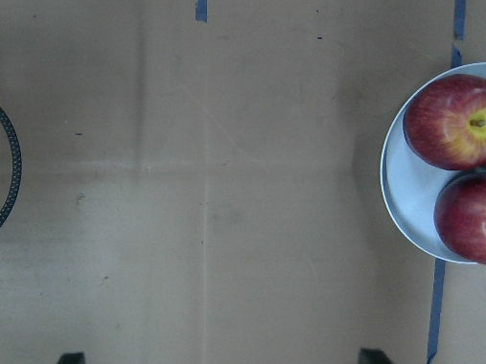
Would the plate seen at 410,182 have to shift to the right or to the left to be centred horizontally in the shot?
left
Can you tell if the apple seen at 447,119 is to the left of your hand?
No.
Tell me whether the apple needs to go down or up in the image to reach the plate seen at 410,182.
down
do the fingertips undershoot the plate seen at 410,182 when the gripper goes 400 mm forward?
No.
